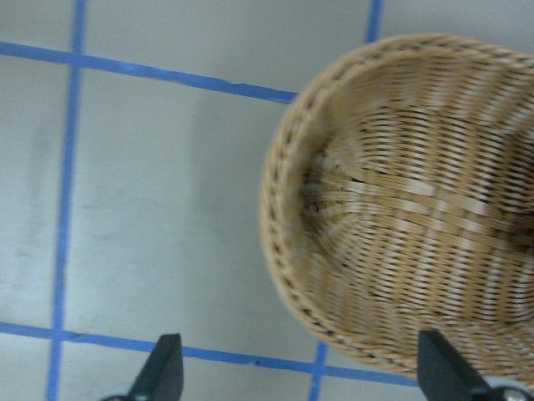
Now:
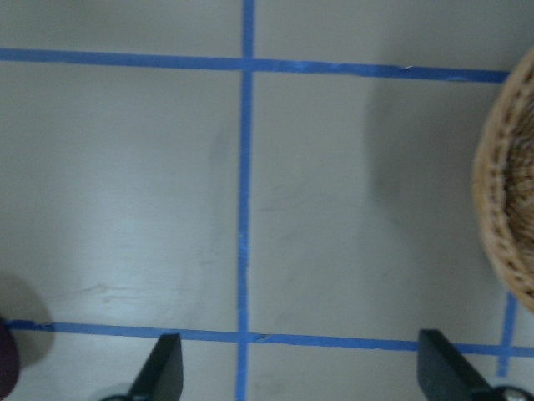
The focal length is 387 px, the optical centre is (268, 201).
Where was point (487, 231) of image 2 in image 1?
[266, 249]
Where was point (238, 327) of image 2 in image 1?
[52, 324]
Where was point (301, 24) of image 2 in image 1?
[132, 28]
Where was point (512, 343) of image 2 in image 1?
[325, 363]
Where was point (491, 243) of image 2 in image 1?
[270, 260]
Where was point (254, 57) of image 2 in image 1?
[83, 53]
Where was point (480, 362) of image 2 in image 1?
[294, 378]
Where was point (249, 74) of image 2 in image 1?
[77, 70]
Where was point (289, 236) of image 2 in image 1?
[109, 235]
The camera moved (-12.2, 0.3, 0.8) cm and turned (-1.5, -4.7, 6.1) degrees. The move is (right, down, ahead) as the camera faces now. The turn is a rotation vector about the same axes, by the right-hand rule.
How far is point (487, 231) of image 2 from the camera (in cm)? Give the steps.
Same point in image 1: (266, 249)
Lens distortion: small
Corrected for the turn = (266, 249) rotated by (1.5, 4.7, -6.1) degrees = (302, 237)
Disparity in x = 302 - 487 = -185 px
Pixels from centre = 302 - 268 = 34 px
Depth = (focal length · move right - pixels from centre · move ahead) / disparity = (387 · (-12.2) - 34 · 0.8) / (-185) = (-4721.4 - 27.2) / (-185) = -4748.6 / (-185) = 25.7 cm
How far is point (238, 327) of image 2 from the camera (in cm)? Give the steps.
Same point in image 1: (52, 324)
Lens distortion: small
Corrected for the turn = (52, 324) rotated by (1.5, 4.7, -6.1) degrees = (106, 328)
Disparity in x = 106 - 238 = -132 px
Pixels from centre = 106 - 268 = -162 px
Depth = (focal length · move right - pixels from centre · move ahead) / disparity = (387 · (-12.2) - (-162) · 0.8) / (-132) = (-4721.4 - (-129.6)) / (-132) = -4591.8 / (-132) = 34.8 cm
